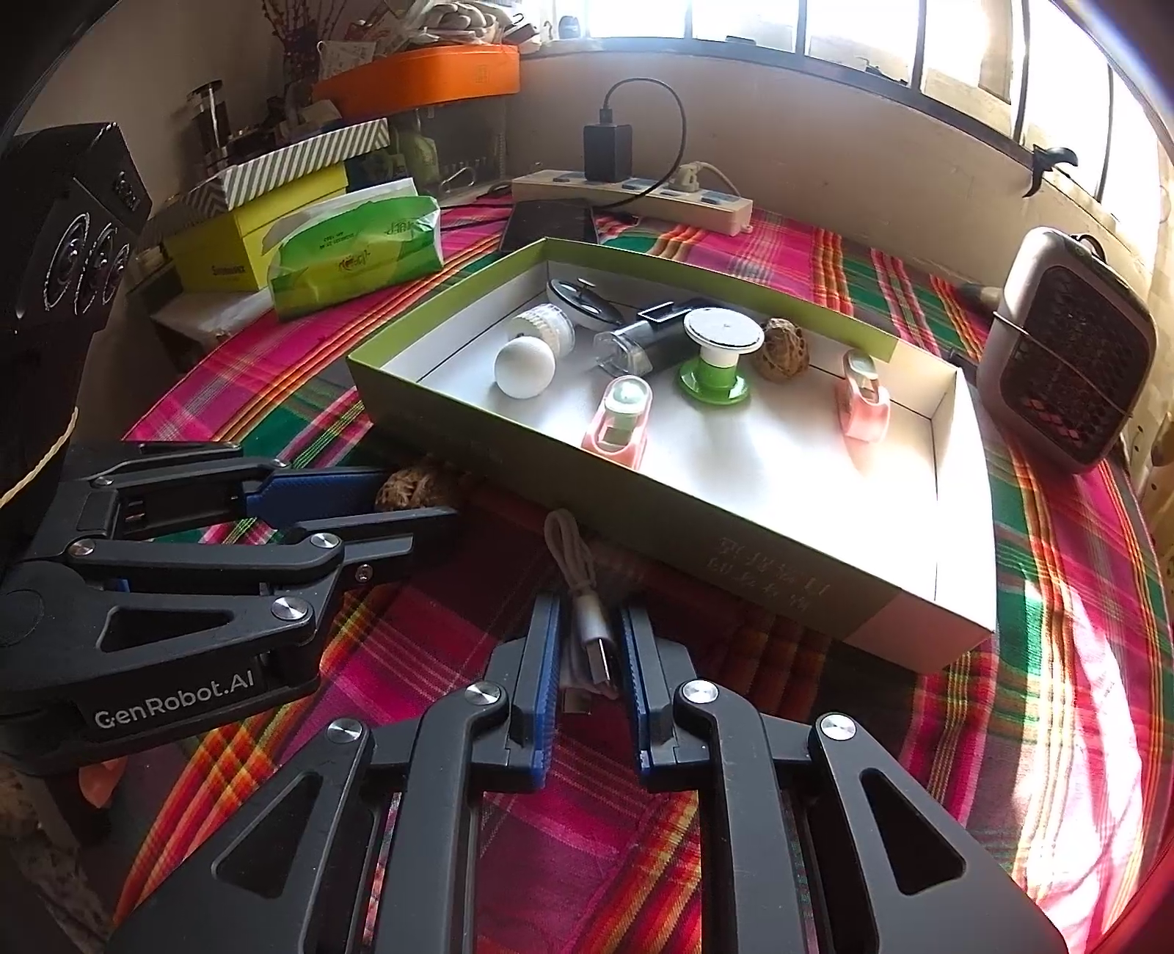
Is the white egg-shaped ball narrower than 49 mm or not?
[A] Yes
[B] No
[A] Yes
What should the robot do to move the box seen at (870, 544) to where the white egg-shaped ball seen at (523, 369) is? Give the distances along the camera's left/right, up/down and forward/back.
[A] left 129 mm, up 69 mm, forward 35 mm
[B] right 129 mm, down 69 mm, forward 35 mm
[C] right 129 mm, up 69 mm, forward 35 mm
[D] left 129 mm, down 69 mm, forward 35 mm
[A] left 129 mm, up 69 mm, forward 35 mm
